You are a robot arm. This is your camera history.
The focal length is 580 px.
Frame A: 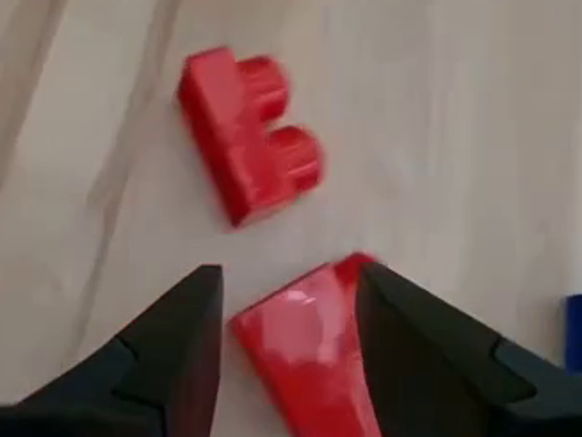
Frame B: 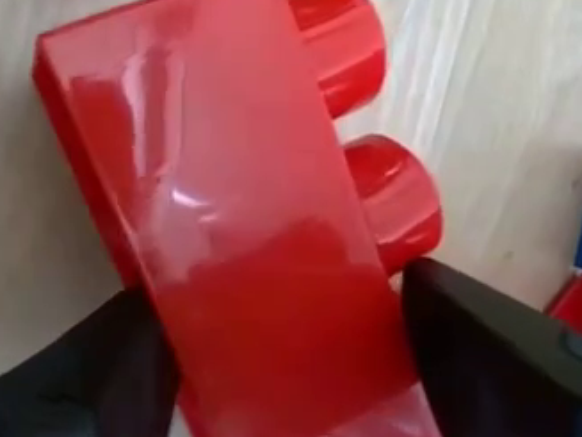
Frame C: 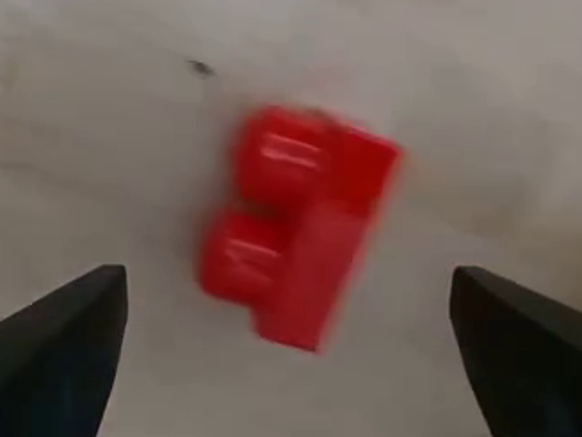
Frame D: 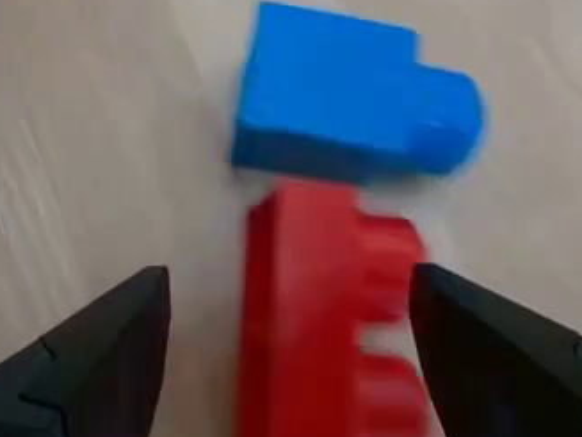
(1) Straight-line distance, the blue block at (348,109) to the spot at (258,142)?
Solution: I get 2.2 cm.
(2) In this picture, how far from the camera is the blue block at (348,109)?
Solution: It's 12.8 cm away.
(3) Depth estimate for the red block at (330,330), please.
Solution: 11.9 cm from the camera.
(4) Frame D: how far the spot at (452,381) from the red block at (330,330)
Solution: Just about 3.1 cm.
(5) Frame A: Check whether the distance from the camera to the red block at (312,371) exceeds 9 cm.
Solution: yes
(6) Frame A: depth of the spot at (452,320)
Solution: Roughly 8.4 cm.
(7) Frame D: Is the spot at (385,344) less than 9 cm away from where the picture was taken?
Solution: no
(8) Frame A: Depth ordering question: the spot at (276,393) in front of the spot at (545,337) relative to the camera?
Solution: yes
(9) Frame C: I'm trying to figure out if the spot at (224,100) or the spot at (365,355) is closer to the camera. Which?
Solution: That would be the spot at (224,100).
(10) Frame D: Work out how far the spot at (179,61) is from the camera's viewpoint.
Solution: Estimated at 15.7 cm.
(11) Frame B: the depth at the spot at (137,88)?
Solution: It's roughly 7.2 cm from the lens.
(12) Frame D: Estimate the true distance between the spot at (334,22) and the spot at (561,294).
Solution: Roughly 9.6 cm in a straight line.
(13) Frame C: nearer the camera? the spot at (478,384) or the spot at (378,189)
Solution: It's the spot at (478,384).
